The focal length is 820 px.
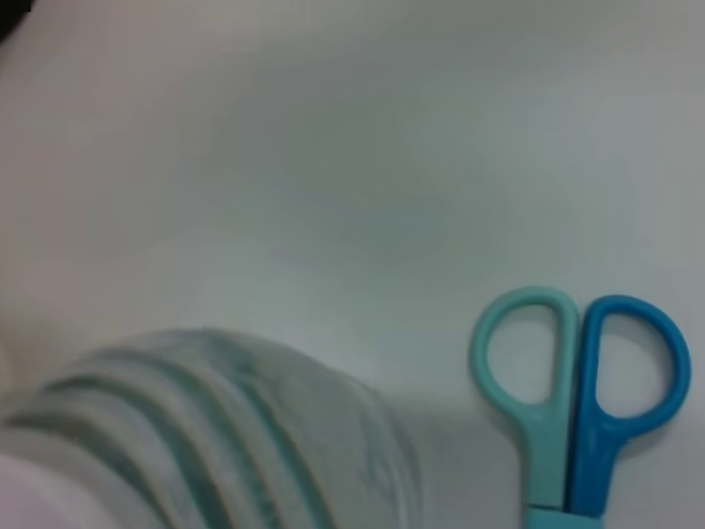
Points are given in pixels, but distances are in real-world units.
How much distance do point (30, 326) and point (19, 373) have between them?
13mm

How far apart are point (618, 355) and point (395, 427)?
6.1 centimetres

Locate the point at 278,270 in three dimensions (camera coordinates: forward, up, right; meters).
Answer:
(0.227, -0.002, -0.020)

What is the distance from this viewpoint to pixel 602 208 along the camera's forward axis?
0.220 metres

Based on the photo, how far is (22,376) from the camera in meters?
0.229

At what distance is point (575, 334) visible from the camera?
21.2 centimetres

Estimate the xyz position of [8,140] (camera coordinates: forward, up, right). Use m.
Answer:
(0.244, 0.037, -0.101)

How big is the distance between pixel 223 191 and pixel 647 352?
123 millimetres

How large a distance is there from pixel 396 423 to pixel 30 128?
0.451 feet

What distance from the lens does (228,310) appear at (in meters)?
0.226

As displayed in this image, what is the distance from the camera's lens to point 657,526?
0.667 ft

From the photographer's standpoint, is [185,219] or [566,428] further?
[185,219]

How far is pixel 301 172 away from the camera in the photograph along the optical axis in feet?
0.760

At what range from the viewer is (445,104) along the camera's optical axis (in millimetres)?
231

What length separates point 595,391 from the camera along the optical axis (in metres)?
0.207

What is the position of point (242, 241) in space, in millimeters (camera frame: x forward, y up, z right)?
(230, 7, -31)

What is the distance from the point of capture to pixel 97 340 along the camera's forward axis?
0.751ft

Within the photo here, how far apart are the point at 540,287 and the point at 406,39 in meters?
0.082
